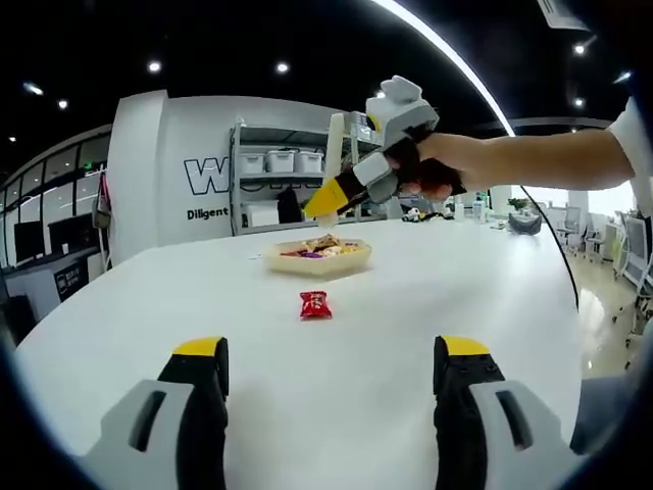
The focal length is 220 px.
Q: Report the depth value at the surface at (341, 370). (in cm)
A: 13.4 cm
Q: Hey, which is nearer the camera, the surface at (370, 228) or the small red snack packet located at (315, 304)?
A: the small red snack packet located at (315, 304)
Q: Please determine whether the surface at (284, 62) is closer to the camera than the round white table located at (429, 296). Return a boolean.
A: false
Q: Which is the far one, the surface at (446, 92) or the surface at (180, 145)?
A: the surface at (446, 92)
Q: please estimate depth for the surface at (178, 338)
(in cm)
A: 15.6 cm
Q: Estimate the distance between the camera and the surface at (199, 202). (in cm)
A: 224.4 cm
